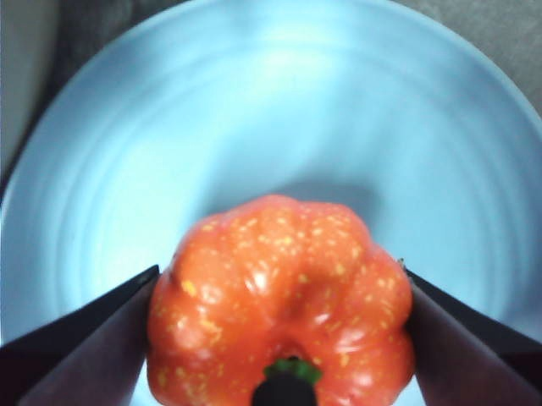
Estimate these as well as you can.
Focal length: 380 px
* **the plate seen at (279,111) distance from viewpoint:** 0.154 m
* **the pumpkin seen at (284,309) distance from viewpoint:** 0.097 m
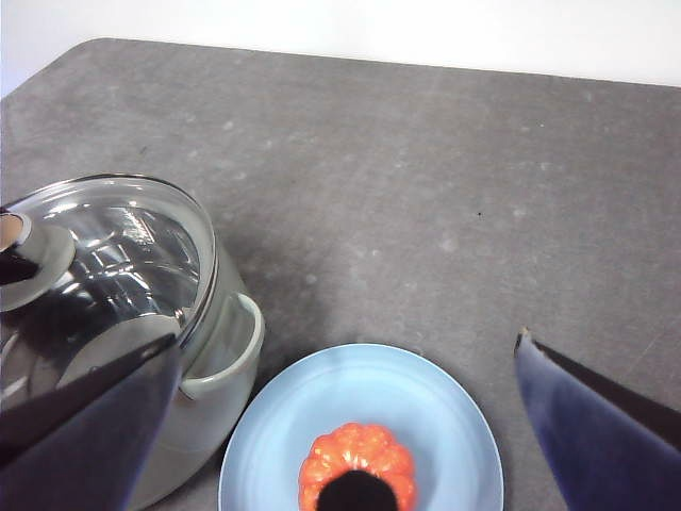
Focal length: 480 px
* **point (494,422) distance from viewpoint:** 0.376 m
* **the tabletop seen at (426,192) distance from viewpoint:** 0.543 m
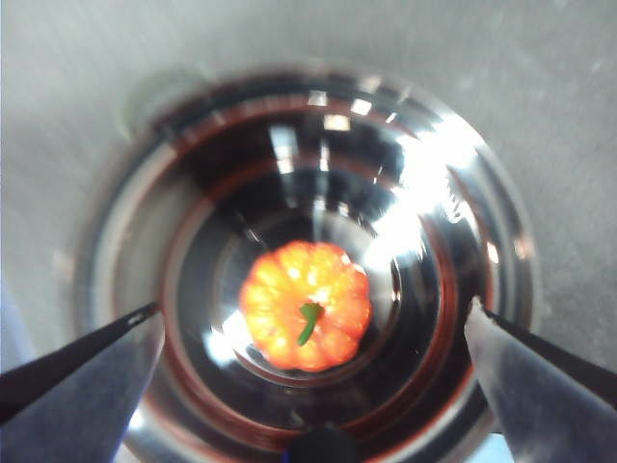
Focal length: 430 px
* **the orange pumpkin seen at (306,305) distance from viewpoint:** 0.240 m
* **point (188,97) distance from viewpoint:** 0.250 m
